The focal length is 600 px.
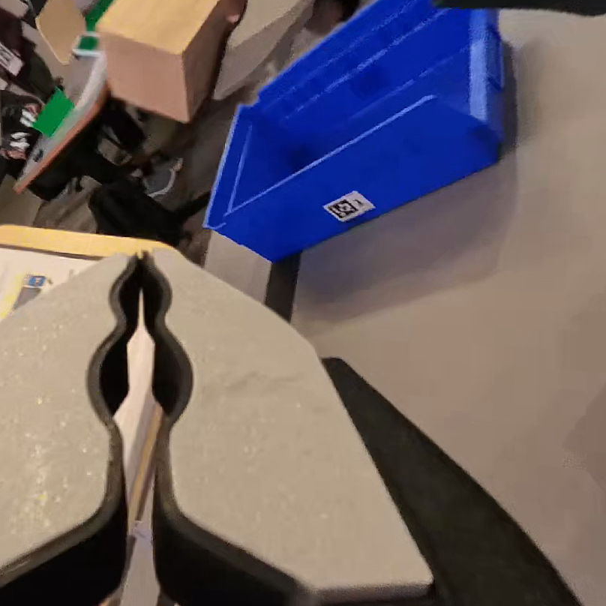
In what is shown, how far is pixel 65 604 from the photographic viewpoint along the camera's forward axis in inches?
2.57

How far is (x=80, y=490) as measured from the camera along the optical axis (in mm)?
68

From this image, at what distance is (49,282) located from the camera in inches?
19.64

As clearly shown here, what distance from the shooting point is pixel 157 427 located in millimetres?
442

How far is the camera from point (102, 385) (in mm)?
86

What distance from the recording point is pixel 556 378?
0.449 m

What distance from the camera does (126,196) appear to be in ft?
8.669

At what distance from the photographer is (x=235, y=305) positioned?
107 mm
